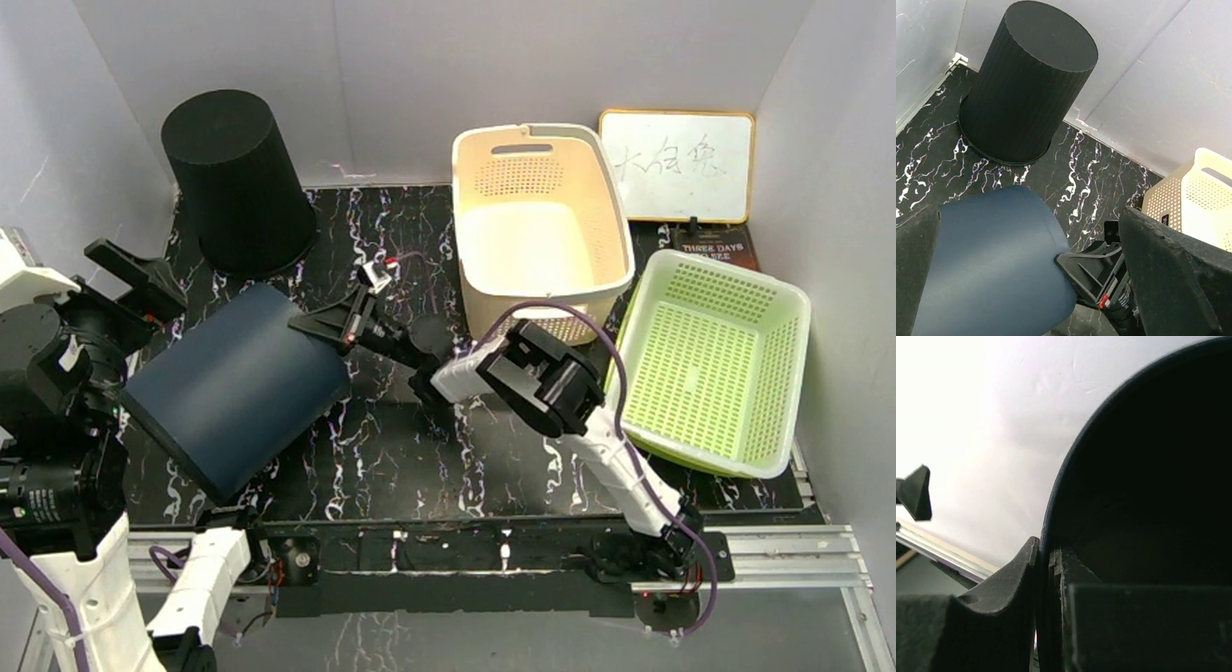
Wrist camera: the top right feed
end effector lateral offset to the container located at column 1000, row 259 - 3.6 centimetres to the left
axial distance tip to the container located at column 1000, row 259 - 6.6 centimetres
